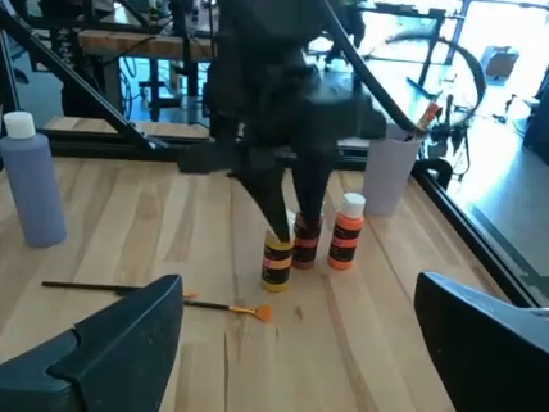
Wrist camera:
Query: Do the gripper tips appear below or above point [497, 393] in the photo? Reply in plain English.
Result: In the photo, the gripper tips are above point [497, 393].
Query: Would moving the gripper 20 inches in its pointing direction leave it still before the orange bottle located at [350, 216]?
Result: no
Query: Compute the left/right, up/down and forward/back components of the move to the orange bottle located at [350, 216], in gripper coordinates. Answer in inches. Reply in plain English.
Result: Shift 3.4 inches to the right, 4.5 inches down and 14.9 inches forward.
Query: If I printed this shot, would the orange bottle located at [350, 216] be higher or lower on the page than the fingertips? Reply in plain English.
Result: In the shot, the orange bottle located at [350, 216] appears higher than the fingertips.
